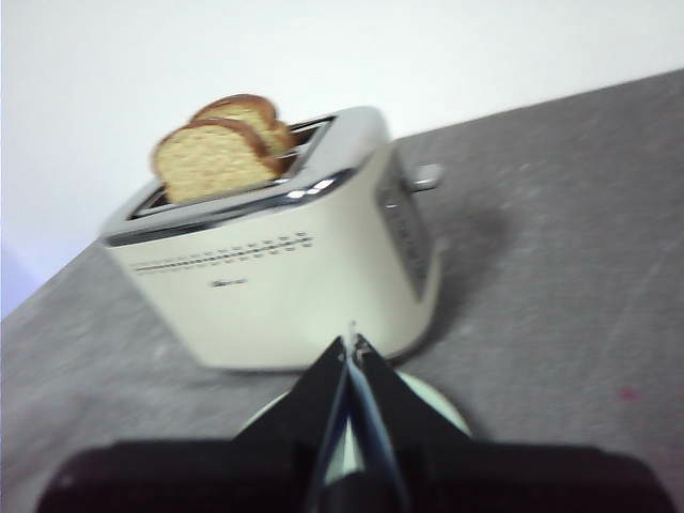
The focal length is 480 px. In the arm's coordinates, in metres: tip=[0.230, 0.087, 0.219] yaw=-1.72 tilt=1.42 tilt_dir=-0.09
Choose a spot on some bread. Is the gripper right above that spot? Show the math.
Bread: pixel (208, 160)
Going straight down, the gripper lands: below the image
Gap right in the image ≈ -0.110 m
Gap up in the image ≈ 0.239 m
Image right, in the arm's axes = (cos(yaw), sin(yaw)) = (cos(-1.72), sin(-1.72)) = (-0.149, -0.989)
Image up, in the arm's axes = (-sin(yaw), cos(yaw)) = (0.989, -0.149)
Move = gap right × image right + gap up × image up = -0.110 × (-0.149, -0.989) + 0.239 × (0.989, -0.149) = (0.253, 0.073) m
New position = tip + move = (0.230, 0.087) + (0.253, 0.073) = (0.483, 0.160) m
Distance to move = √(0.253² + 0.073²) = 0.263 m
Lined up (within 0.02 m)? 0.263 ≥ 0.02, so no
